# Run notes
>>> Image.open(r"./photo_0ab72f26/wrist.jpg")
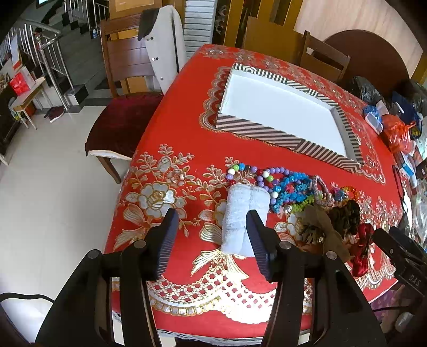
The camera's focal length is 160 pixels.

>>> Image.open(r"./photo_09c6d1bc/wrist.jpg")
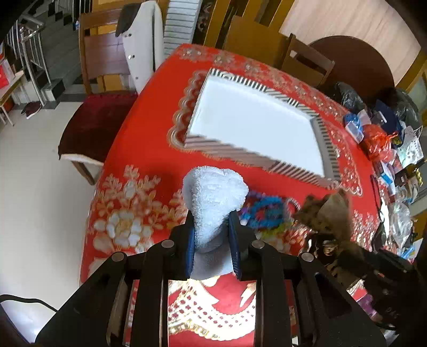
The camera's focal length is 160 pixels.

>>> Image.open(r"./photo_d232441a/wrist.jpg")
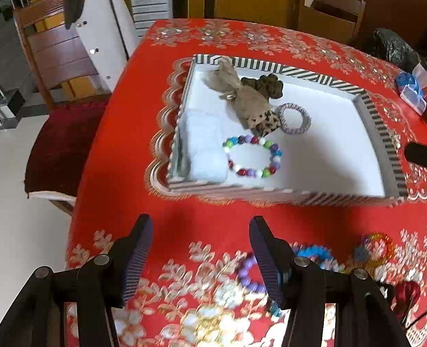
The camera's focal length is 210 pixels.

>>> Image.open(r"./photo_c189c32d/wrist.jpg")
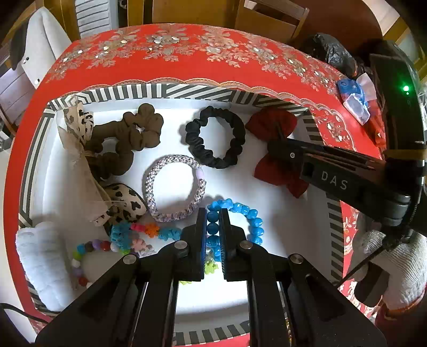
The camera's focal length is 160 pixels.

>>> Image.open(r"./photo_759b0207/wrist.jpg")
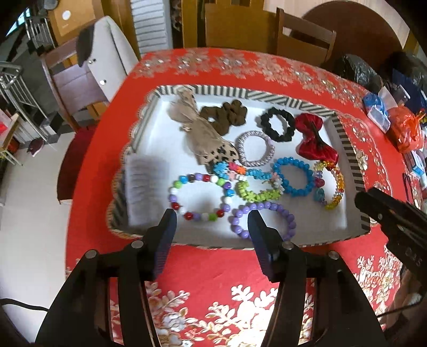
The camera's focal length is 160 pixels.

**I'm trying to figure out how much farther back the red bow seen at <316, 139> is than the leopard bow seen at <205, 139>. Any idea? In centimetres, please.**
Around 3.0cm, I think.

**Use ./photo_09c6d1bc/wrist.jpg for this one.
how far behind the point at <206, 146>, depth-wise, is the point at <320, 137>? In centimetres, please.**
The gap is 11.5cm.

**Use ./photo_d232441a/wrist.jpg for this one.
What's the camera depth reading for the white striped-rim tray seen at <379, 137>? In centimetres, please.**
It's 27.9cm away.

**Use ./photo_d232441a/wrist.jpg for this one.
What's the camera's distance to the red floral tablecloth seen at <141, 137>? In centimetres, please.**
About 26.1cm from the camera.

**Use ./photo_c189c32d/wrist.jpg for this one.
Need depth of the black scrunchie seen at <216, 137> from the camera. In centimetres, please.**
Around 17.0cm.

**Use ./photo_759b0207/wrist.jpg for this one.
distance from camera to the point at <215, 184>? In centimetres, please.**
The depth is 20.0cm.

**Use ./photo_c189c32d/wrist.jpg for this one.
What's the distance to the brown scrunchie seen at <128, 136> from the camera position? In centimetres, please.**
13.3cm, roughly.

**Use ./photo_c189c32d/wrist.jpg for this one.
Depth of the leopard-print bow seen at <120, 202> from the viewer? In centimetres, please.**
About 11.6cm from the camera.

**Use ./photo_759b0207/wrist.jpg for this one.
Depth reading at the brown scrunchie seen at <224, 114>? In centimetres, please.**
I'd estimate 23.1cm.

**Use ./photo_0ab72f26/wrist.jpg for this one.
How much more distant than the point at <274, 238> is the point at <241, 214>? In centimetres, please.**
9.1cm, approximately.

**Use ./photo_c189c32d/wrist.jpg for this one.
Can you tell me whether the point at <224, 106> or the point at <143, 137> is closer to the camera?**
That would be the point at <143, 137>.

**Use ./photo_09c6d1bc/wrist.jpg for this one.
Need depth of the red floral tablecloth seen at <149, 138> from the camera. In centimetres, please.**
It's about 25.0cm away.

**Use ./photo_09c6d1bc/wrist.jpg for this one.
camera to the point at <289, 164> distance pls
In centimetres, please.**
I'd estimate 24.6cm.

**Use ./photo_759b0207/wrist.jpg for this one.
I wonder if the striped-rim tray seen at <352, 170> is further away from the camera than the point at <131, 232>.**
yep

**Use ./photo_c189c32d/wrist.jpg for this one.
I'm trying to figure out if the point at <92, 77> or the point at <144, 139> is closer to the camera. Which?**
Going with the point at <144, 139>.

